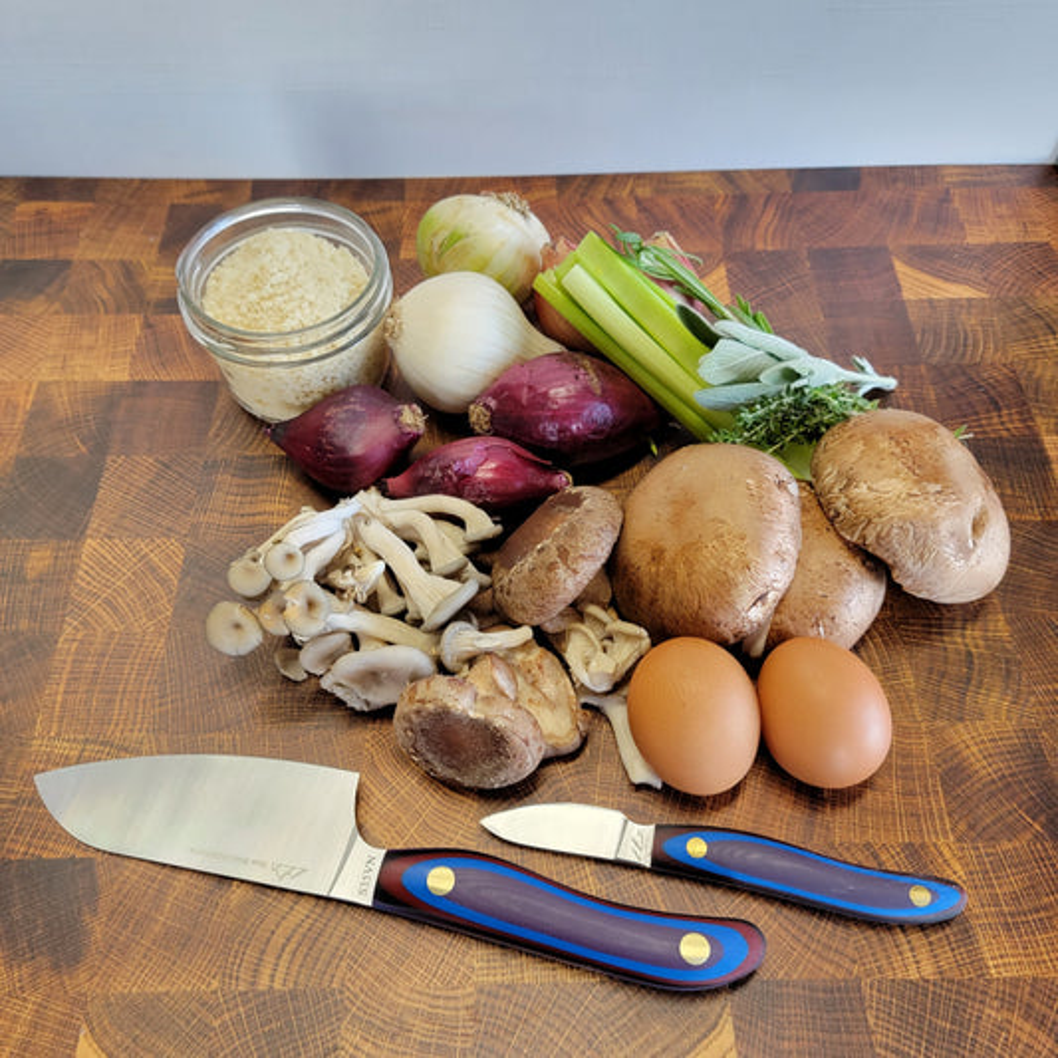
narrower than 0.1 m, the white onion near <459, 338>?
Yes
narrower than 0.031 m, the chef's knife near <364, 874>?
No
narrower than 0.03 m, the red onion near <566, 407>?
No
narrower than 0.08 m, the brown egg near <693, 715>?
Yes
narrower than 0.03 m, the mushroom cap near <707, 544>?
No
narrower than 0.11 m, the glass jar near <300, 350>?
Yes
